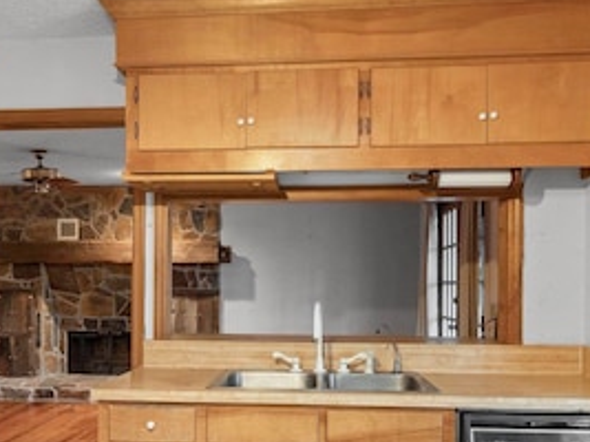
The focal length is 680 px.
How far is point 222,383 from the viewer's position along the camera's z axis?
2.66 meters

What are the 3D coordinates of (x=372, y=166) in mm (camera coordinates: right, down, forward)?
(285, -194, 2626)

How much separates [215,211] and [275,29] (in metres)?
4.00

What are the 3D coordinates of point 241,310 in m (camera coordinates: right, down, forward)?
(-0.51, 0.85, 6.28)

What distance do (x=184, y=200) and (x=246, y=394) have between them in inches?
43.6

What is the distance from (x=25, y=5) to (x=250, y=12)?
2.99ft

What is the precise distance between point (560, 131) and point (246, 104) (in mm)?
1164

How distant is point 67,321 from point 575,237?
19.8ft

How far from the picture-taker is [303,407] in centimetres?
225

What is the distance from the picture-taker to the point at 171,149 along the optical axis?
2.68 meters

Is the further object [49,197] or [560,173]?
[49,197]

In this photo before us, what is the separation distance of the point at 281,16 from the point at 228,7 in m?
0.21

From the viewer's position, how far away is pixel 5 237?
754 cm

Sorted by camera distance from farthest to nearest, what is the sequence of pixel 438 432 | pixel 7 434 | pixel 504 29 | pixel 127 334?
pixel 127 334
pixel 7 434
pixel 504 29
pixel 438 432

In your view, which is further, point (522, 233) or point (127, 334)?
point (127, 334)

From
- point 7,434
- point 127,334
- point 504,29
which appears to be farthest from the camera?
point 127,334

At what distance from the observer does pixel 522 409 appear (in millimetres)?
2235

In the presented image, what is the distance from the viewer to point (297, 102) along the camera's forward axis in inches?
105

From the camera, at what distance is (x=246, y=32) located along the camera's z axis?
269 cm

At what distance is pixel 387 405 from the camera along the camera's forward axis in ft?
7.31

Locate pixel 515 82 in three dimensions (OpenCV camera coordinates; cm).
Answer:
(80, -49, 262)

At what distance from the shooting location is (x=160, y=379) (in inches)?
101

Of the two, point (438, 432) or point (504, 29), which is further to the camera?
point (504, 29)
